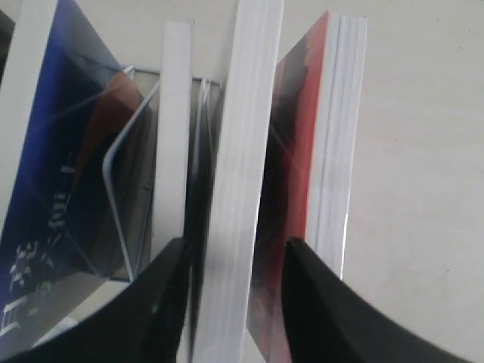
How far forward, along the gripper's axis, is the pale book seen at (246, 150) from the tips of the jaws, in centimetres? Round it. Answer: 3cm
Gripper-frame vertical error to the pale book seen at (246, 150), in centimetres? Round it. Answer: Up 3cm
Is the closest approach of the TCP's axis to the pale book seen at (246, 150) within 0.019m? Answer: No
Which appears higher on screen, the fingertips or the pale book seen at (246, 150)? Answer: The pale book seen at (246, 150)
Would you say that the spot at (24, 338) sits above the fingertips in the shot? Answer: No
